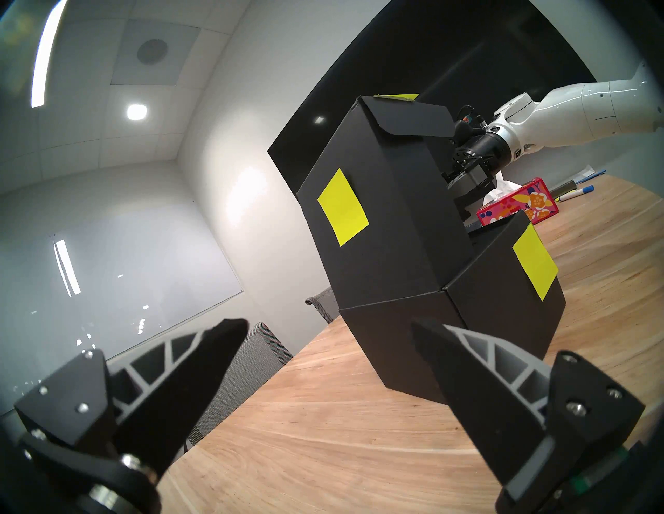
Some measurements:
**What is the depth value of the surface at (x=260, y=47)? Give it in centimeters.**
166.5 centimeters.

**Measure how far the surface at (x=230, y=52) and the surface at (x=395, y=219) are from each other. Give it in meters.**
2.467 meters.

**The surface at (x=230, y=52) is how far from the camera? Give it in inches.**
72.4 inches.

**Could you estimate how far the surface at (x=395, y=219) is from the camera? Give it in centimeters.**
25.5 centimeters.

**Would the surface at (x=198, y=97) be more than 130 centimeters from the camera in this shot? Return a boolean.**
True

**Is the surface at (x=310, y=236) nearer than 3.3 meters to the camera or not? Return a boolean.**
True

